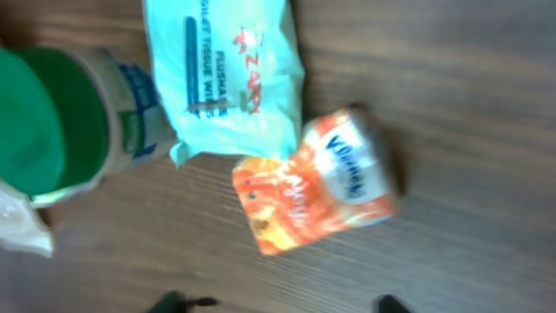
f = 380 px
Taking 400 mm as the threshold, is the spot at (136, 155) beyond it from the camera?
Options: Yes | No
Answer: No
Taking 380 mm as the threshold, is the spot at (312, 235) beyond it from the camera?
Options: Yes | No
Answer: No
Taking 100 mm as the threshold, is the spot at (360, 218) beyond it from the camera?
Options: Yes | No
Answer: Yes
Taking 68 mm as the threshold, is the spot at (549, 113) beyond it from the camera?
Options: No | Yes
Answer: Yes
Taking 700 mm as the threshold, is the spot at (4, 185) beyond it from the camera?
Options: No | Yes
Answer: No
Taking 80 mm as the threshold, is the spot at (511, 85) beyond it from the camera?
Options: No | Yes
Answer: Yes
